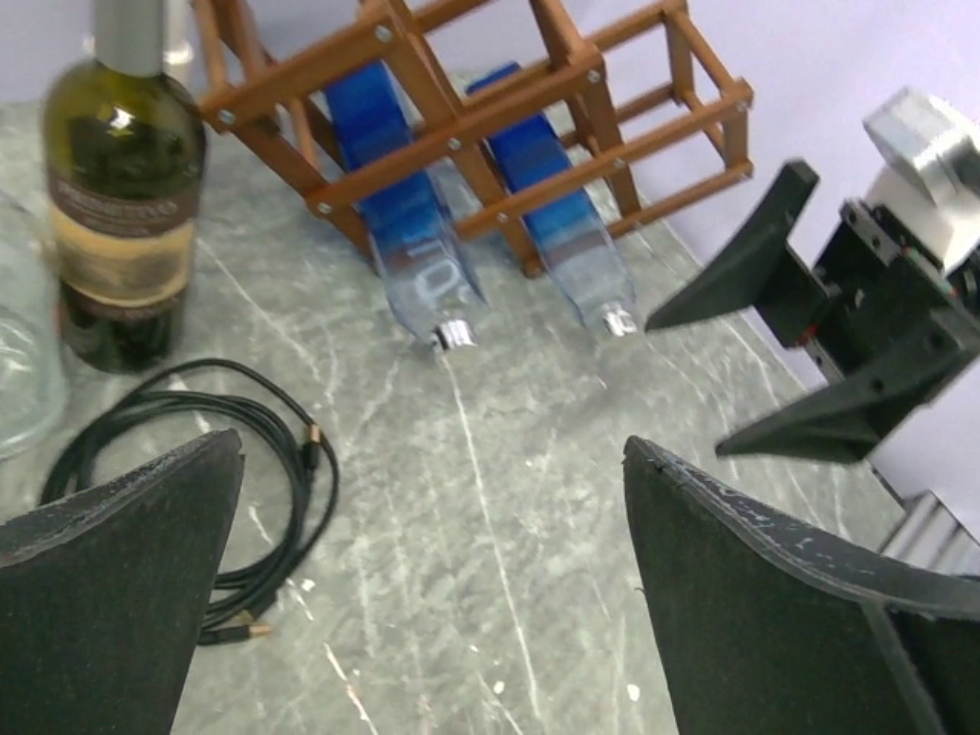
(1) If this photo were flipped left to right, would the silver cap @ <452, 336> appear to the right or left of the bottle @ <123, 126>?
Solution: Left
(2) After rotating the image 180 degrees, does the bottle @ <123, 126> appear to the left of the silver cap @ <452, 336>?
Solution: No
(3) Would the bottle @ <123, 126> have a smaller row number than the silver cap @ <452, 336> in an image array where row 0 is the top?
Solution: Yes
